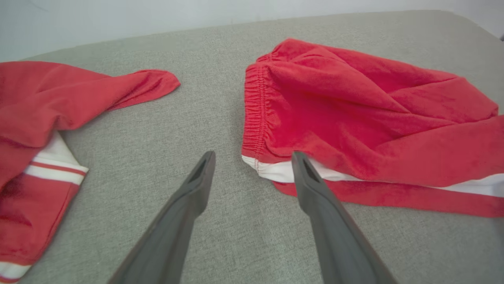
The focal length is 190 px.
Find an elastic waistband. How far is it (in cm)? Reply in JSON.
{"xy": [256, 114], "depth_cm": 14.9}
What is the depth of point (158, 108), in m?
0.201
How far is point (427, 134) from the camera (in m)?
0.159
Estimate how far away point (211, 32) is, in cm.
30.2
